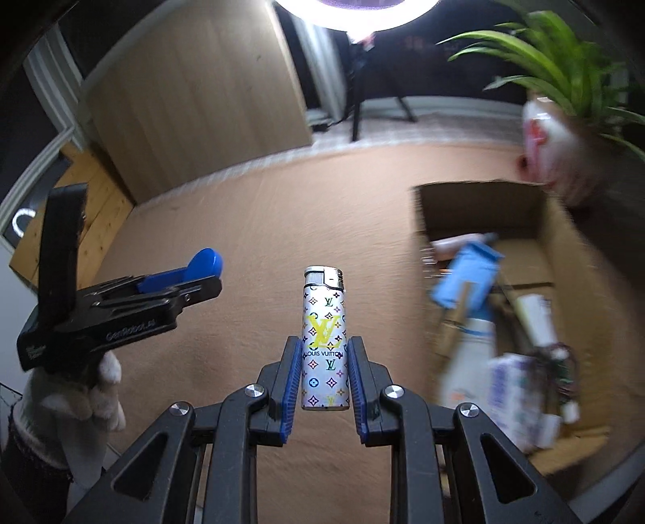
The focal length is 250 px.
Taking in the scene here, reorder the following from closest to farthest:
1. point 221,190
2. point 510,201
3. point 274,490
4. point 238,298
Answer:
point 274,490 < point 510,201 < point 238,298 < point 221,190

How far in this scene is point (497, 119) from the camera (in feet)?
1.210

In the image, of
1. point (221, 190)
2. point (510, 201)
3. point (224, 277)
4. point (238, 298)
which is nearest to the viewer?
point (510, 201)

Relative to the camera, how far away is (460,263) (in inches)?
7.76

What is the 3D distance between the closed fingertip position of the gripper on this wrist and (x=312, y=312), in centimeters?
2.2

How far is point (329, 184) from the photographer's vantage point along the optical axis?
351mm

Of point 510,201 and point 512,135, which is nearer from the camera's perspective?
point 510,201

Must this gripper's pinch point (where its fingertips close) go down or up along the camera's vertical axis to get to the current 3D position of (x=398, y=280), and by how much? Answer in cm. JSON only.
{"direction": "up", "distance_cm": 3.5}

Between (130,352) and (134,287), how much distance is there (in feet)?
0.646

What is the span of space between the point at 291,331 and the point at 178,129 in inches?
19.87

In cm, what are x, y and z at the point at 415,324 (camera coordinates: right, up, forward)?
(8.5, -4.2, 21.7)

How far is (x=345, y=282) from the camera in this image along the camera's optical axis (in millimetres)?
259

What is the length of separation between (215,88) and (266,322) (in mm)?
448

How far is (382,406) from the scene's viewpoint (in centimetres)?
7.5

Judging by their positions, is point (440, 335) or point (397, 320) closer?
point (440, 335)

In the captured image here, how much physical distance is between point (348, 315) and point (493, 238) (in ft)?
0.568

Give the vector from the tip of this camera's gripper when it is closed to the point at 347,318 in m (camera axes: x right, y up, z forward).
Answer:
(0.021, -0.001, 0.109)

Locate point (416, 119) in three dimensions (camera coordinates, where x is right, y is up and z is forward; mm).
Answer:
(191, 329, 414)

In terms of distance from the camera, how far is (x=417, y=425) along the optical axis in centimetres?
6.1

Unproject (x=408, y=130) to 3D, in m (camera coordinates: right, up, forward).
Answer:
(0.162, 0.284, 0.395)

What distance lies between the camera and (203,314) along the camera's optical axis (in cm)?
28.8

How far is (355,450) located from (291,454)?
0.058 meters

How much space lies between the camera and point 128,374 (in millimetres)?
270

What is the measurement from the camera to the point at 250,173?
17.07 inches

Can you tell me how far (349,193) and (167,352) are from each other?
0.329 m

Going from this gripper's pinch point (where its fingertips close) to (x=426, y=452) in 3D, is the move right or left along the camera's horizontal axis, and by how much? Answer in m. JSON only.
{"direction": "right", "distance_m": 0.026}

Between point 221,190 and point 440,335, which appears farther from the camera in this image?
point 221,190
